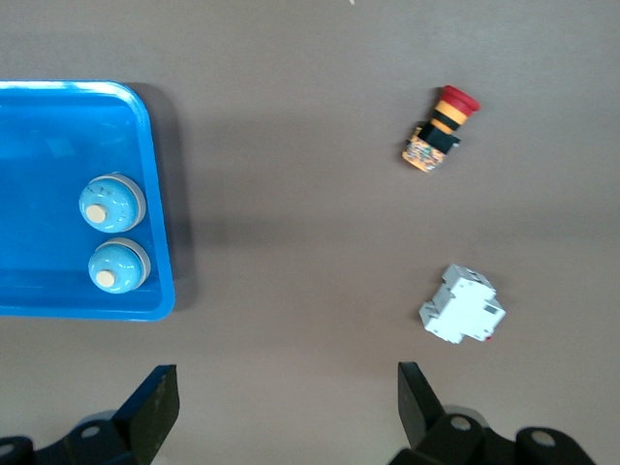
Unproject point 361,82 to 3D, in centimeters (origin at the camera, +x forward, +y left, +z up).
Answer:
(36.1, -4.8, 14.6)

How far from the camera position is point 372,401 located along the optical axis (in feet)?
1.652

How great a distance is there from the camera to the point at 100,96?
1.143 feet

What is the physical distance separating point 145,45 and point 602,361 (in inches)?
24.77

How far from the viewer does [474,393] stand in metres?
0.489

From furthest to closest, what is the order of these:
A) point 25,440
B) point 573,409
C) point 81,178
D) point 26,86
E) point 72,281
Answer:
point 573,409
point 72,281
point 81,178
point 26,86
point 25,440

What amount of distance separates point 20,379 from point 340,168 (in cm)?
54.2

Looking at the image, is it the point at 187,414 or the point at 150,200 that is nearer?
the point at 150,200

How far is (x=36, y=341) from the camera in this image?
50.3 centimetres

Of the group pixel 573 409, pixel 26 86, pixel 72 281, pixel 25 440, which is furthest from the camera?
pixel 573 409

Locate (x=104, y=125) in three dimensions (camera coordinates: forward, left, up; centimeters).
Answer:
(38.7, 21.7, 11.3)

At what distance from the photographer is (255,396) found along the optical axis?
0.513 metres

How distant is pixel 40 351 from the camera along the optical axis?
509mm

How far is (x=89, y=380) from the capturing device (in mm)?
522

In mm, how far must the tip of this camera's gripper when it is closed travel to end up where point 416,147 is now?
261

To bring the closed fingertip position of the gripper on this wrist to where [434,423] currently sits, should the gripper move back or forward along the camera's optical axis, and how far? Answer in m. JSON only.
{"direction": "back", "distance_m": 0.054}

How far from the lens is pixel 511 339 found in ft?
1.495

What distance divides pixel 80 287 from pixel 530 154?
531 mm

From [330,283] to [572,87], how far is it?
1.022 feet

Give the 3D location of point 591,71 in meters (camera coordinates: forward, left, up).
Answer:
(0.345, -0.260, 0.152)

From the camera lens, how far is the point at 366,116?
0.372 m

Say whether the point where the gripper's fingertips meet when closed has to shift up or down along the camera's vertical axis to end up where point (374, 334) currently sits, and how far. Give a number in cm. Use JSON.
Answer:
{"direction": "down", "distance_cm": 6.5}

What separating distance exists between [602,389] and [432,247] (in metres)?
0.304

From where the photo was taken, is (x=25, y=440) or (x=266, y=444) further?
(x=266, y=444)

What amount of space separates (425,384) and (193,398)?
478 mm

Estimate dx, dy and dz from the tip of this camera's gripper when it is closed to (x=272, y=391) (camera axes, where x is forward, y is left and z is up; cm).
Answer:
(34.4, 4.3, -15.5)

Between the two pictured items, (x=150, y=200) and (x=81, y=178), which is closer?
(x=150, y=200)
